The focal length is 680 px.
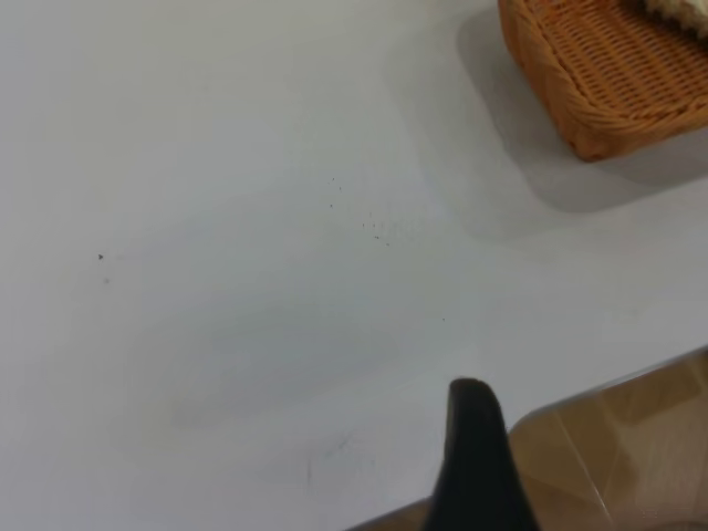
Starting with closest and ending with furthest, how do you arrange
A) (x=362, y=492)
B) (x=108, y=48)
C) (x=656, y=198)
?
1. (x=362, y=492)
2. (x=656, y=198)
3. (x=108, y=48)

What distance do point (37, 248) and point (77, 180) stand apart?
0.060 m

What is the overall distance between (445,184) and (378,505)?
22.3cm

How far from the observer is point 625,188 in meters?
0.468

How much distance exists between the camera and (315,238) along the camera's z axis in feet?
1.515

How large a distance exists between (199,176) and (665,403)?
1.121ft

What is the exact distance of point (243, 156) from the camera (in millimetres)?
501

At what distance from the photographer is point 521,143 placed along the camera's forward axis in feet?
1.617

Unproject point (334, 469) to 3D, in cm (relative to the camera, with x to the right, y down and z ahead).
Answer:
(-1.5, 11.2, 38.5)

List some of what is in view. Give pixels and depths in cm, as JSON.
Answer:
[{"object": "basket", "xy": [620, 79], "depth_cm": 50.6}]

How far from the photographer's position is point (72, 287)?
45.3cm

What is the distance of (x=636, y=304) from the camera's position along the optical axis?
1.395 feet

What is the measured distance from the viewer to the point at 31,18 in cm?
58.8

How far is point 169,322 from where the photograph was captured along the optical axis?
0.436 m

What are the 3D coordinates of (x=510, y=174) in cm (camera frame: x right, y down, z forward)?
(10.5, -7.0, 48.0)

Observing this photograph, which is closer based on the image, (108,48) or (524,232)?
(524,232)

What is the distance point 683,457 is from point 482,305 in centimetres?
13.9

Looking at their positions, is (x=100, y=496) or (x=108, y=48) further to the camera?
(x=108, y=48)
